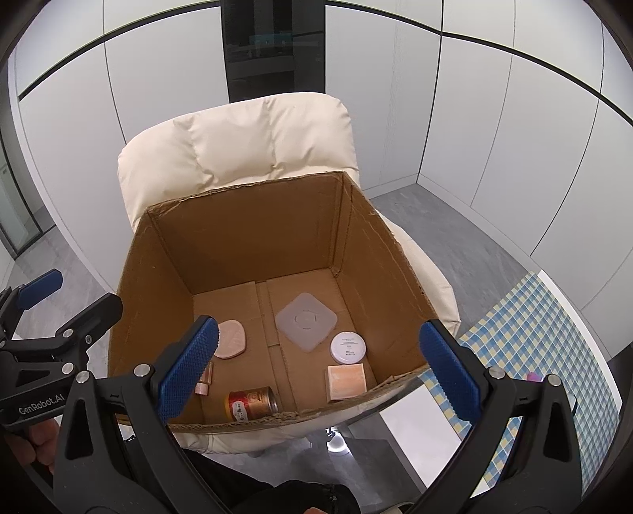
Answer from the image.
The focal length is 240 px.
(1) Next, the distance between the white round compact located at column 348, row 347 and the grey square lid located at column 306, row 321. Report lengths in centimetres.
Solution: 8.0 cm
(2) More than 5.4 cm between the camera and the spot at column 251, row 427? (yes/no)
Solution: Yes.
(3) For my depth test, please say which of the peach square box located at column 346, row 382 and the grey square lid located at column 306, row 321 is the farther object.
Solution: The grey square lid, I'd say.
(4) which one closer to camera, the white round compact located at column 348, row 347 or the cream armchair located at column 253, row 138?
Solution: It's the white round compact.
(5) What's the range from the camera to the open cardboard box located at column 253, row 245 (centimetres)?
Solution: I'd say 39.0 cm.
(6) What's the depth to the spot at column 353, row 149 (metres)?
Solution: Close to 0.492 m.
